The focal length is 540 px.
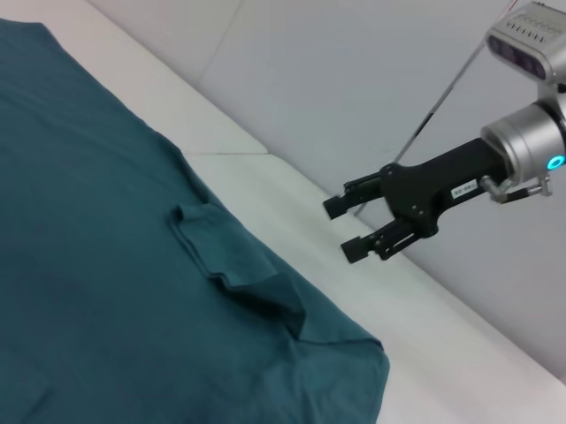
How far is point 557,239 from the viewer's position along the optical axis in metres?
0.750

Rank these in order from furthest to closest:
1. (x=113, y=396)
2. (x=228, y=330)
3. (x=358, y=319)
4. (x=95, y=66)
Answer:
(x=95, y=66)
(x=358, y=319)
(x=228, y=330)
(x=113, y=396)

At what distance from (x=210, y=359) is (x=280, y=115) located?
60.2 cm

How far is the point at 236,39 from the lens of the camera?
936 mm

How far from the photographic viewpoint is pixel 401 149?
83.0cm

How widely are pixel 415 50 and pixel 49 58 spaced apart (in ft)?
1.670

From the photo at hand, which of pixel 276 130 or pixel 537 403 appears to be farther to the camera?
pixel 276 130

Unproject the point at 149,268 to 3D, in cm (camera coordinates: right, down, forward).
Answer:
(-10.2, 4.3, 43.3)

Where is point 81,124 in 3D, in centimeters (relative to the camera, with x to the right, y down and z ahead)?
(-21.2, -9.9, 58.9)

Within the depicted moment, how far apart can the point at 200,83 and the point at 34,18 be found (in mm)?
286

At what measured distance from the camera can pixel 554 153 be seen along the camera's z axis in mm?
446

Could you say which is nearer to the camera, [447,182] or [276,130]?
[447,182]

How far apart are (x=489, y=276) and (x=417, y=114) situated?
261 mm

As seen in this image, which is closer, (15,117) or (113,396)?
(113,396)

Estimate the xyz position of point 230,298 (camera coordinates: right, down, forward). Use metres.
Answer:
(-0.040, 0.072, 0.461)

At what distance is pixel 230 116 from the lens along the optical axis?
959mm

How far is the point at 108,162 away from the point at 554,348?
2.135 feet

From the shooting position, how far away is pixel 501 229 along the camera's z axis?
78.0 cm

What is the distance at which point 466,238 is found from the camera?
2.632 ft

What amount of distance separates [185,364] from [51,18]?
27.23 inches

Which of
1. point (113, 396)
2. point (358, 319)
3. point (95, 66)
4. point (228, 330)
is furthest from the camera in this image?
point (95, 66)

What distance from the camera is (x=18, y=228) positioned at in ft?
1.265

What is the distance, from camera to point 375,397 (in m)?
0.457
